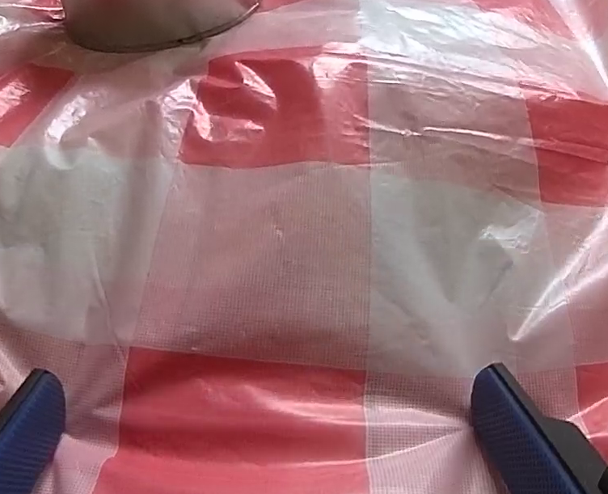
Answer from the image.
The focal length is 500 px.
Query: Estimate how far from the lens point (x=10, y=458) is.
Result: It's roughly 0.074 meters from the lens.
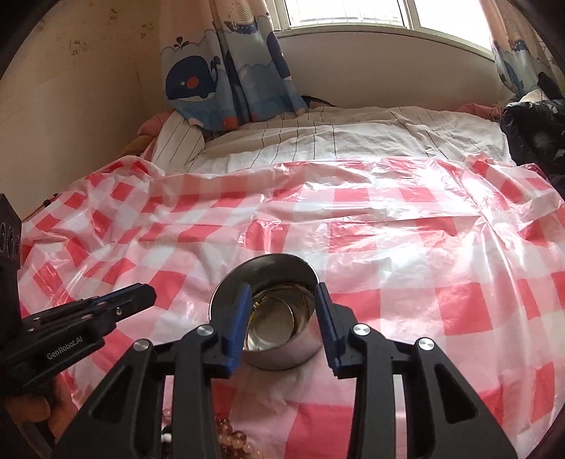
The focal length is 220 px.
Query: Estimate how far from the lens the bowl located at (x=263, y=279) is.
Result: It's roughly 0.209 meters from the lens.
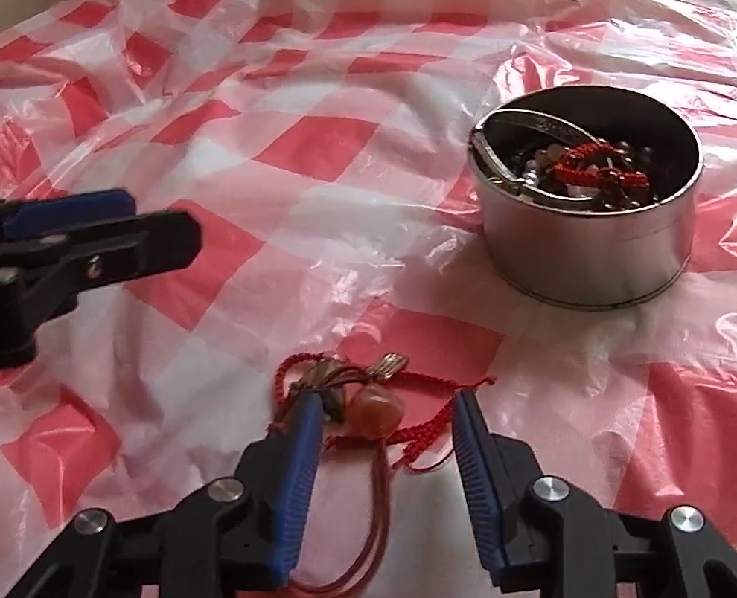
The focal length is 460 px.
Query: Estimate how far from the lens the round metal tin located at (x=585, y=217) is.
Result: It's roughly 0.133 meters from the lens.
